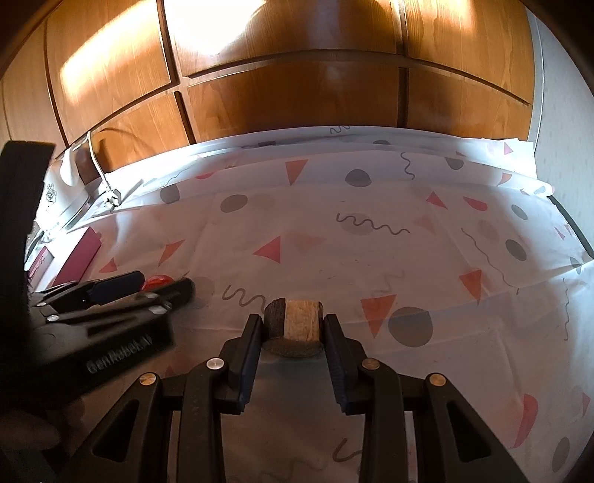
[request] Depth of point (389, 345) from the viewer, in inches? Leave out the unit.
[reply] 4.6
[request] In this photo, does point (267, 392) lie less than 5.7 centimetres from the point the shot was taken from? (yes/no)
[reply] No.
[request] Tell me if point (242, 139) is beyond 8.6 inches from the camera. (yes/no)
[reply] Yes.
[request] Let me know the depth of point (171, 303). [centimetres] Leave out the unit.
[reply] 13.3
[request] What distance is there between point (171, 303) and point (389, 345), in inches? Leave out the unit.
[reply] 5.4
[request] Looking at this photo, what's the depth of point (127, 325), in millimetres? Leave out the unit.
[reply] 74
